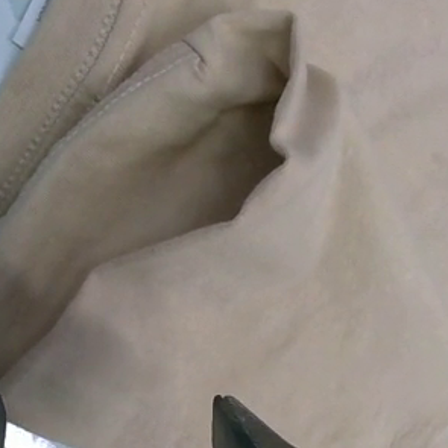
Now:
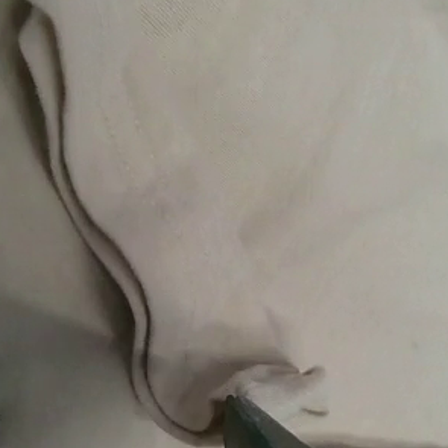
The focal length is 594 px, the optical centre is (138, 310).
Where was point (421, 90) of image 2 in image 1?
out of view
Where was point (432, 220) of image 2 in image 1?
out of view
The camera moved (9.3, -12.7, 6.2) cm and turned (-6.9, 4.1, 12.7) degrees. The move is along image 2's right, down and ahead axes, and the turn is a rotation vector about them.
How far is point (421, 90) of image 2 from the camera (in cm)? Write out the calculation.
Match in image 1: out of view, so can't triangulate
Depth ≈ 20.8 cm
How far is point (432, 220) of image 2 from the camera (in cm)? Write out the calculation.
Match in image 1: out of view, so can't triangulate
Depth ≈ 23.4 cm
